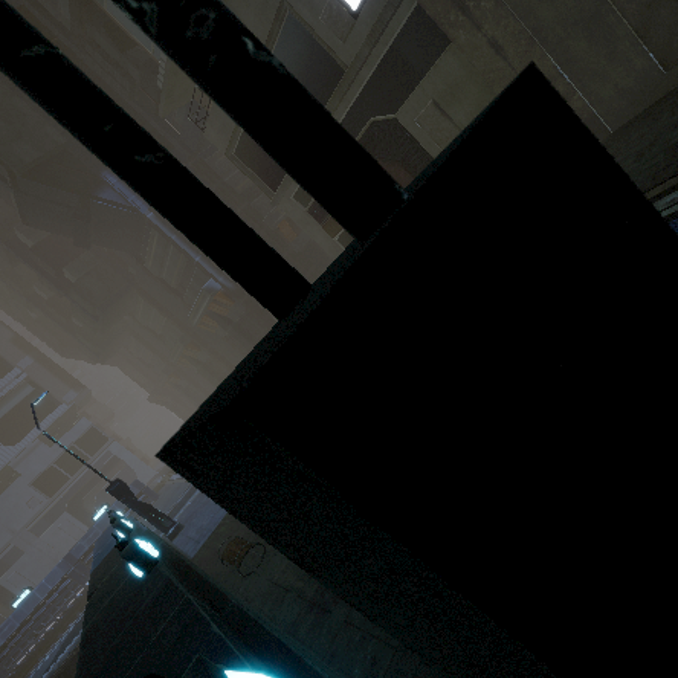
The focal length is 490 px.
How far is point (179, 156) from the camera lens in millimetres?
28223

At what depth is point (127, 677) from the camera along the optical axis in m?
3.87

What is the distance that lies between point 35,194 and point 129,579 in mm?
28282

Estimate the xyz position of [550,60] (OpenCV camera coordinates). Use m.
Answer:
(5.06, -6.66, 11.03)

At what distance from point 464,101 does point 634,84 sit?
4337 millimetres

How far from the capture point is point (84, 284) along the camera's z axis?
1500 inches

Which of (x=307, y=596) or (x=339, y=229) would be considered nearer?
(x=307, y=596)

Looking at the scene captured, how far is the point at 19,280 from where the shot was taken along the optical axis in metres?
47.8

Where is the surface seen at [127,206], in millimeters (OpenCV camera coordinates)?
(-11908, -7604, 29361)

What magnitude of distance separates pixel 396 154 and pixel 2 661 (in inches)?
1388

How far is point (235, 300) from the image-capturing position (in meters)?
30.3

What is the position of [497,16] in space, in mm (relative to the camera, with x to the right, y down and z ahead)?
(3768, -7665, 11081)

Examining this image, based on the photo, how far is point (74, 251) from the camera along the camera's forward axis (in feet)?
128

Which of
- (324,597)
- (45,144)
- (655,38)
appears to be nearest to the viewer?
(324,597)

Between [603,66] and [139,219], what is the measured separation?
26.4m

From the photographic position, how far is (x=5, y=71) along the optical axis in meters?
0.77

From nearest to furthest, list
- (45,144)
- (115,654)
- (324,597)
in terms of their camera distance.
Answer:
(115,654), (324,597), (45,144)

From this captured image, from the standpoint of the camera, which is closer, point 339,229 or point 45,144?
point 339,229

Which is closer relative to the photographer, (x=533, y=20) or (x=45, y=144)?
(x=533, y=20)

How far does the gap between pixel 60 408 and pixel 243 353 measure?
32415mm

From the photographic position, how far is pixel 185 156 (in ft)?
93.1

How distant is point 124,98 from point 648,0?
26439mm

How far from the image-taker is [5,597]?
52.0 meters
